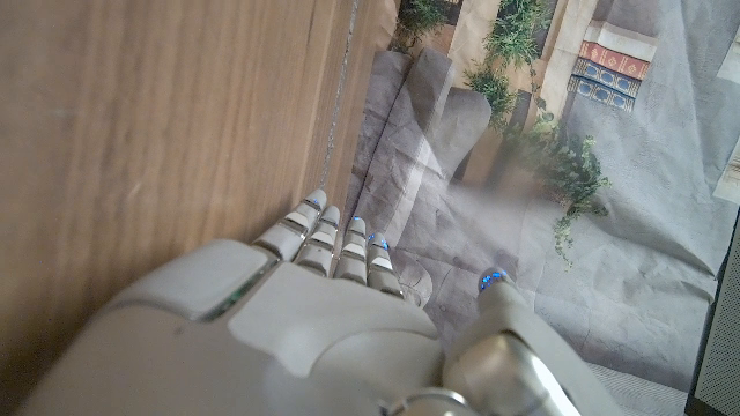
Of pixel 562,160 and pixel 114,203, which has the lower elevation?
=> pixel 114,203
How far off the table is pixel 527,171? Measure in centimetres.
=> 36.2
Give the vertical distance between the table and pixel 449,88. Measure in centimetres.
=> 16.4
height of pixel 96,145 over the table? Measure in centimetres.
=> 0.0
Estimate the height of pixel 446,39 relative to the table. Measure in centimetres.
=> 13.8
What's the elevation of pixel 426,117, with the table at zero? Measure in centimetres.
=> 13.3
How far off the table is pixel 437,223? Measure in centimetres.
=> 20.2
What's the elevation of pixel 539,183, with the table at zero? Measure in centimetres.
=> 39.3
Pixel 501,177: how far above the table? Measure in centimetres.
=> 31.7
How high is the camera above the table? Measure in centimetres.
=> 6.6
